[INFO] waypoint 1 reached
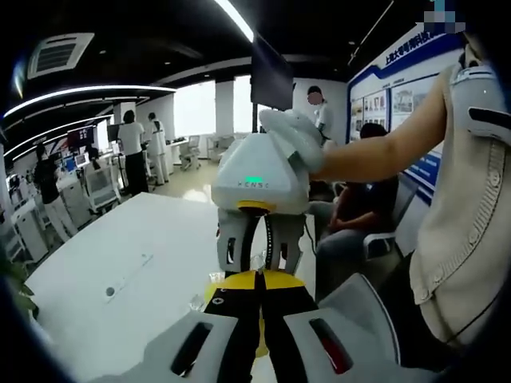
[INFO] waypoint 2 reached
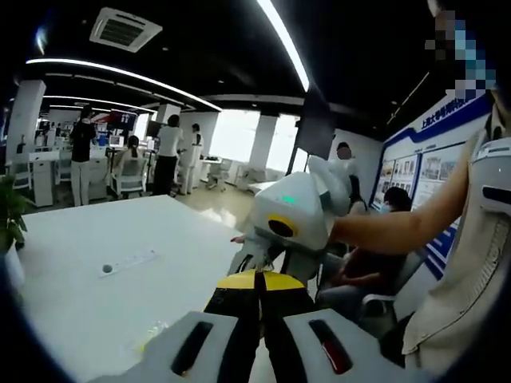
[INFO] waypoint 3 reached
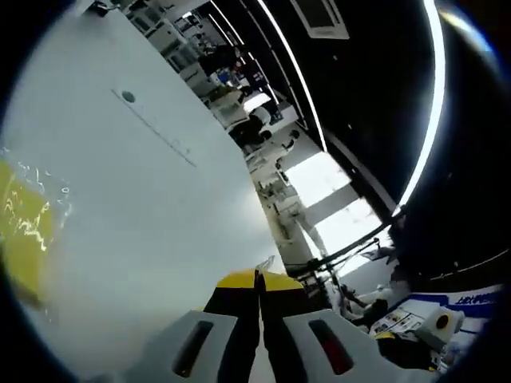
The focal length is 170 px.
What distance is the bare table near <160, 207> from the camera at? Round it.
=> Approx. 0.2 m
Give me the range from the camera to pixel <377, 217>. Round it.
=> Approx. 3.9 m
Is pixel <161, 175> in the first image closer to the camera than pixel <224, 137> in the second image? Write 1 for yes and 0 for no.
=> 1
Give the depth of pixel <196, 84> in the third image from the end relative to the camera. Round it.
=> Approx. 4.4 m
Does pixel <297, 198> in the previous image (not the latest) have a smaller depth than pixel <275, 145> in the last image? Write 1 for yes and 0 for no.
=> 1
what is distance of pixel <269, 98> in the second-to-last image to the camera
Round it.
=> Approx. 4.0 m
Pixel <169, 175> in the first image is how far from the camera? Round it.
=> Approx. 4.0 m
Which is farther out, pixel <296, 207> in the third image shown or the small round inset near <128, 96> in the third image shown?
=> Pixel <296, 207> in the third image shown
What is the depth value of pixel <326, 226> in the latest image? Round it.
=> Approx. 4.5 m
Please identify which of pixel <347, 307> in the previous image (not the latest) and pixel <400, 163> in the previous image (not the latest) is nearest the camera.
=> Pixel <347, 307> in the previous image (not the latest)
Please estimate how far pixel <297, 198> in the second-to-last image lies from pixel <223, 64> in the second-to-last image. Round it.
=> Approx. 3.8 m
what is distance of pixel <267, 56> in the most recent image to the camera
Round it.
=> Approx. 4.7 m
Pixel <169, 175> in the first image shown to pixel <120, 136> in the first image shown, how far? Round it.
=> Approx. 2.2 m
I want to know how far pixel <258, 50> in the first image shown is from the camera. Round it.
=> Approx. 0.6 m
